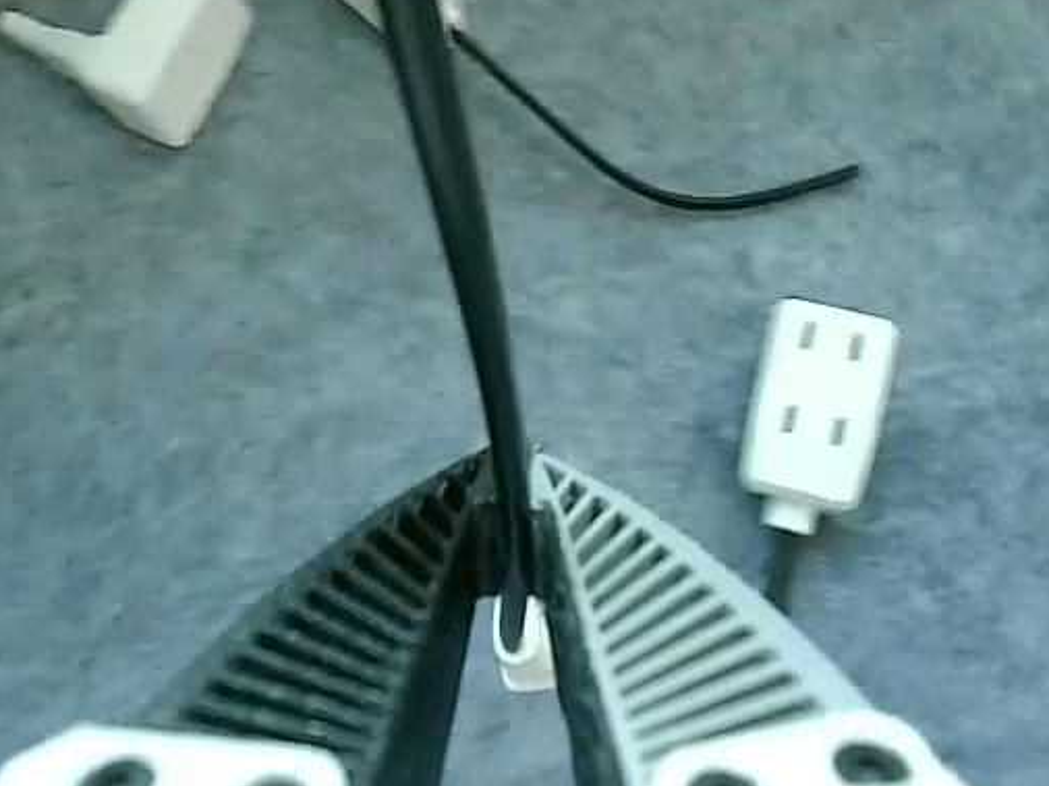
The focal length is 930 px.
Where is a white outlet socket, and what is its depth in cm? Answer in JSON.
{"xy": [821, 405], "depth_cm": 22.7}
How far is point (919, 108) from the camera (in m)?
0.268
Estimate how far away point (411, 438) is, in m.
0.254
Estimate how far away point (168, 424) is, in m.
0.259
